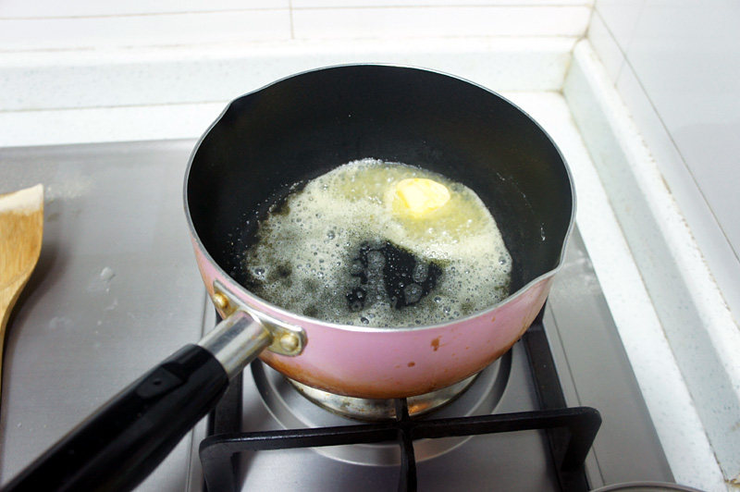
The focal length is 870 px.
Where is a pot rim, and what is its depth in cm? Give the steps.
Position in the image: (368, 329)
Opposite edges: (185, 213), (573, 221)
Span in pixels = √((573 − 185)² + (221 − 213)²) = 388 px
Physical span ≈ 16.2 cm
Depth = focal length × physical span / span in pixels = 870 × 16.2 / 388 = 36.3 cm
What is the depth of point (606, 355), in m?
0.469
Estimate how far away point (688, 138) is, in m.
0.480
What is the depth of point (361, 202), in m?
0.529
